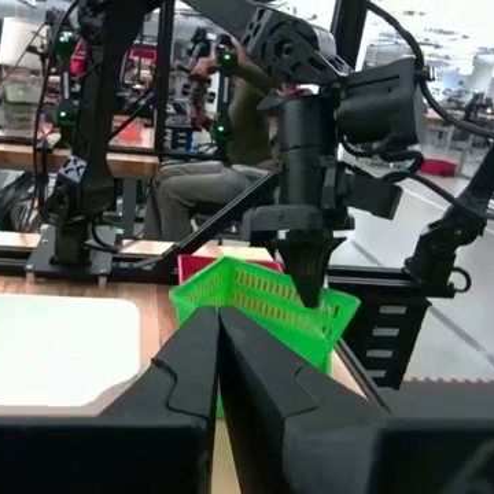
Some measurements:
fingers to the basket at 232,283 forward along the approach axis (mm): 405
